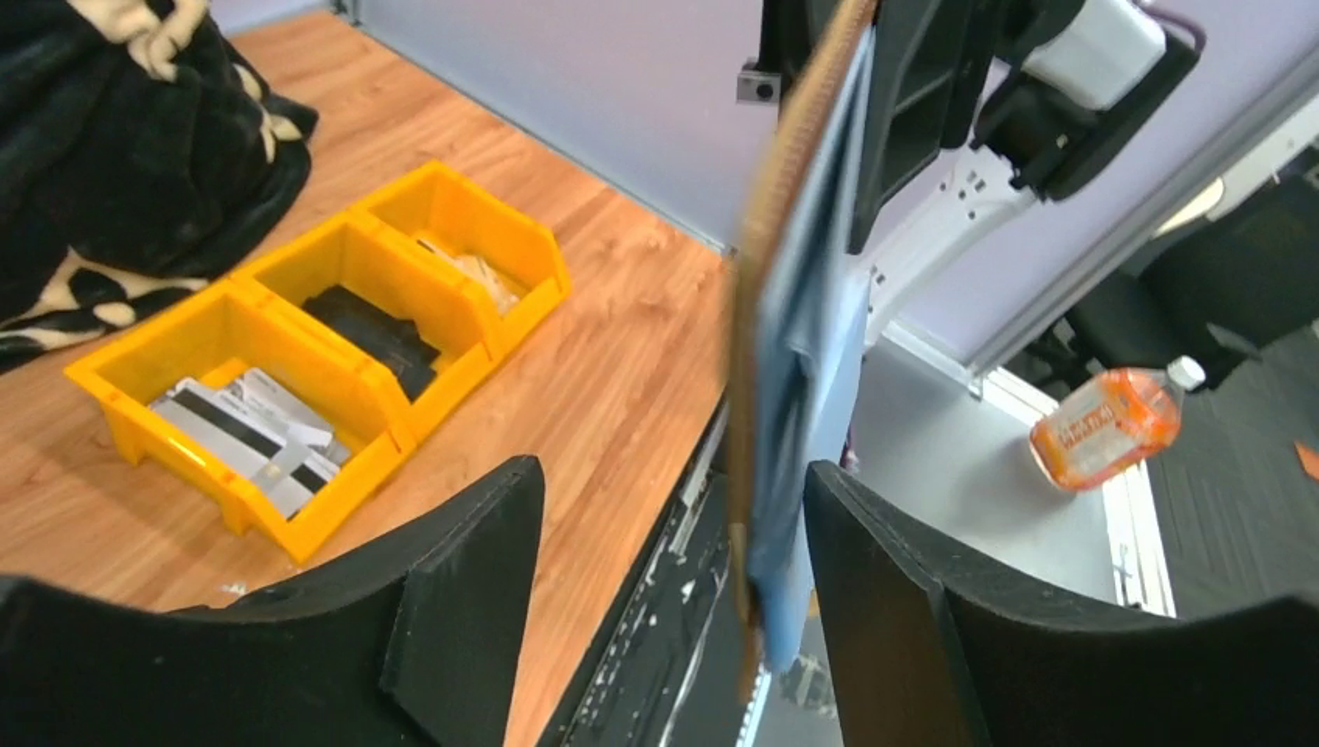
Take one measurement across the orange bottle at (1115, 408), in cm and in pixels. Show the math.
Physical size ≈ 10.6 cm
Edges: (1097, 375), (1143, 458)
Size in the image = sqrt((1143 - 1097)^2 + (458 - 375)^2) = 95 px
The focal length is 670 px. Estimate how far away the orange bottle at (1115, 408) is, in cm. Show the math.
Distance from the camera = focal length * physical size / size in the image = 670 * 10.6 / 95 = 74.8 cm
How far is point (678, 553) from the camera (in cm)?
58.5
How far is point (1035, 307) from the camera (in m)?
0.840
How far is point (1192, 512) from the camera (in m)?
2.492
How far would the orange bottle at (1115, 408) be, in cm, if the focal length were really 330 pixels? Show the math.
Distance from the camera = focal length * physical size / size in the image = 330 * 10.6 / 95 = 36.8 cm
